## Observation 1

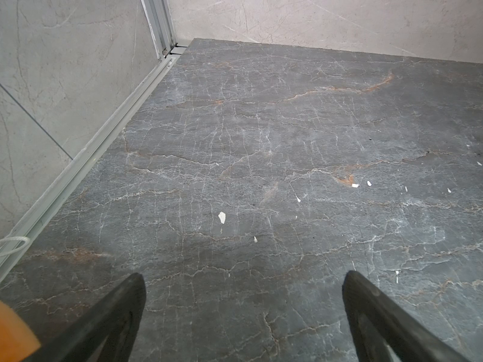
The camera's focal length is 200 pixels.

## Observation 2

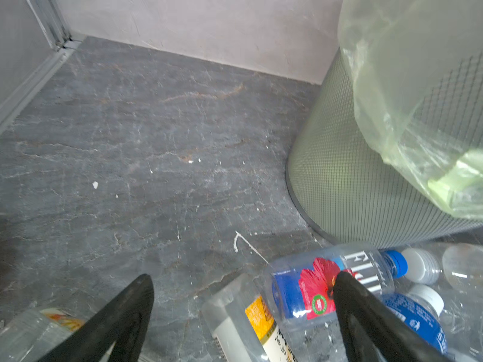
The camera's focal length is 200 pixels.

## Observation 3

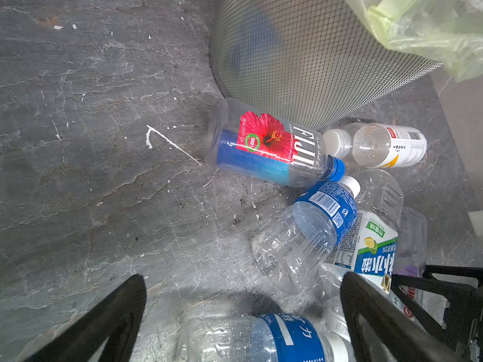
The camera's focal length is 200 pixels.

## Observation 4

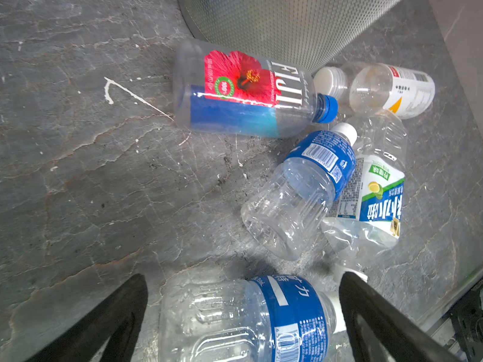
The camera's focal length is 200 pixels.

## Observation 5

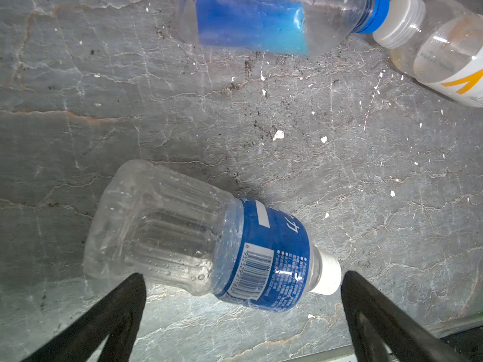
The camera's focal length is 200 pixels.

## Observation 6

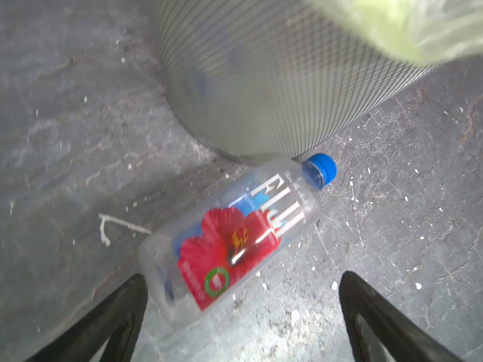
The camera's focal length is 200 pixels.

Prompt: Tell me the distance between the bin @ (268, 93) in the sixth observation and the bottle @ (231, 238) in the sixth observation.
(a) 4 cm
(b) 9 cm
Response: (b)

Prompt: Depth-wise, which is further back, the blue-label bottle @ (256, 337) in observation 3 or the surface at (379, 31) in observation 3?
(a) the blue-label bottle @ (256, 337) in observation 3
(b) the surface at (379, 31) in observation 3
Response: (a)

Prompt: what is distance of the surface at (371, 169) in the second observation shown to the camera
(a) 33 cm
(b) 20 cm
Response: (b)

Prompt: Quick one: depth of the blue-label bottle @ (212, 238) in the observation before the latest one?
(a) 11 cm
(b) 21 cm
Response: (a)

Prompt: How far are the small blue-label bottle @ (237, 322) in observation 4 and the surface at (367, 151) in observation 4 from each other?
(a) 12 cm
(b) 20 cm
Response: (b)

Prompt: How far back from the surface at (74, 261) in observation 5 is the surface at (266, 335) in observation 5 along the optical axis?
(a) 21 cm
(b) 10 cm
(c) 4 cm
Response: (c)

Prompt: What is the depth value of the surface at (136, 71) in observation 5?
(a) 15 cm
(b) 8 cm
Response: (a)

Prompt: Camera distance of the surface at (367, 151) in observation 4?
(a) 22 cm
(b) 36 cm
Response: (a)

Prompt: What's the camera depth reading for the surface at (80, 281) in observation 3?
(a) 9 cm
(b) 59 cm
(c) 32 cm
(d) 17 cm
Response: (d)

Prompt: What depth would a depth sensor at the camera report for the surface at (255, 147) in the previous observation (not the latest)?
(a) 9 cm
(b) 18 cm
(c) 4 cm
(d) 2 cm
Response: (b)

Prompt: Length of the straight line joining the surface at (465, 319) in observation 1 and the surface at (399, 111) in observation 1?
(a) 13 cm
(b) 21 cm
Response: (b)

